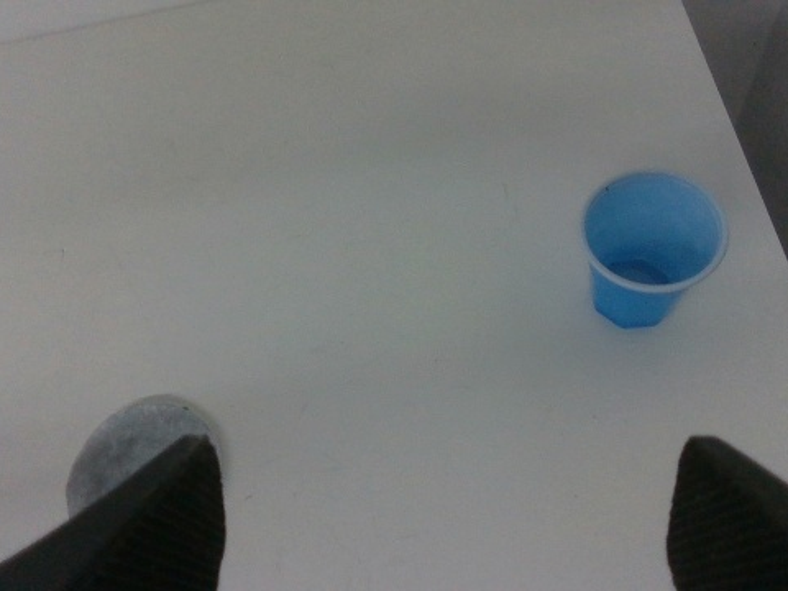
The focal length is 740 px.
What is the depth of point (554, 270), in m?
0.45
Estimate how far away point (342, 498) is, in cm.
40.8
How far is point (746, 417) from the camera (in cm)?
39.9
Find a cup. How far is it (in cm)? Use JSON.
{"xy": [652, 247], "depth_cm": 42.6}
